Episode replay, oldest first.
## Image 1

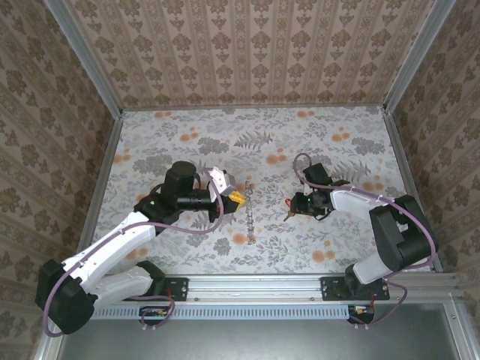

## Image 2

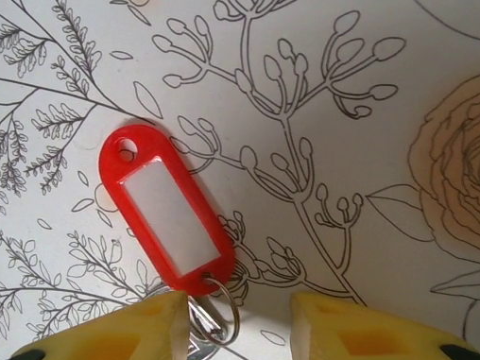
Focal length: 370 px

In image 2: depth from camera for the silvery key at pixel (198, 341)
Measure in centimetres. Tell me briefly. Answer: About 11 cm from the camera.
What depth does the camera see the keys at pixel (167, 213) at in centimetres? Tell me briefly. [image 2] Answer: Approximately 9 cm.
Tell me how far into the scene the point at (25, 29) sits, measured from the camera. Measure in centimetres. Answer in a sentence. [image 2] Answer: That's 10 cm.
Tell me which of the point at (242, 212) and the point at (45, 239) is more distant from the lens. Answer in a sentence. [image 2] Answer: It's the point at (45, 239).
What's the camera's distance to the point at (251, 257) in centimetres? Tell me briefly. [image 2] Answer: Estimated at 9 cm.
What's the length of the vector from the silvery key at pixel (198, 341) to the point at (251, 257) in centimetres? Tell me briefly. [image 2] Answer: 3 cm
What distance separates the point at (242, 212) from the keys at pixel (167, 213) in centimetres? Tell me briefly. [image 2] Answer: Roughly 2 cm.
